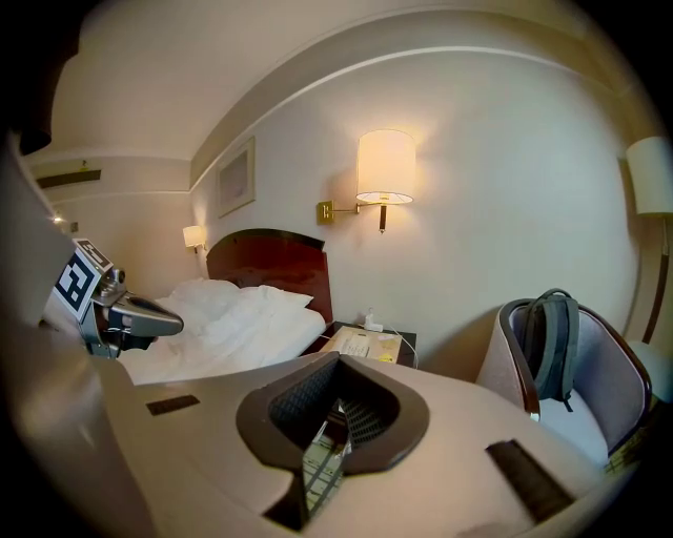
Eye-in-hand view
What's the camera's distance to the point at (296, 263)?
a: 1.07 m
b: 0.62 m
a
Who is nearer to the camera, the point at (235, 188) or the point at (279, 340)?
a: the point at (279, 340)
b: the point at (235, 188)
a
What depth would a depth sensor at the camera report for the point at (238, 309)?
a: 0.73 m
b: 0.35 m
a
the point at (220, 185) or the point at (331, 298) nearer to camera
a: the point at (331, 298)
b: the point at (220, 185)
a
How far from the camera would you say the point at (207, 201) is?
a: 3.05 m
b: 1.64 m
b
What's the straight distance from the point at (296, 263) over to the point at (220, 185)?
a: 2.33 m
b: 1.44 m
c: 0.89 m
b
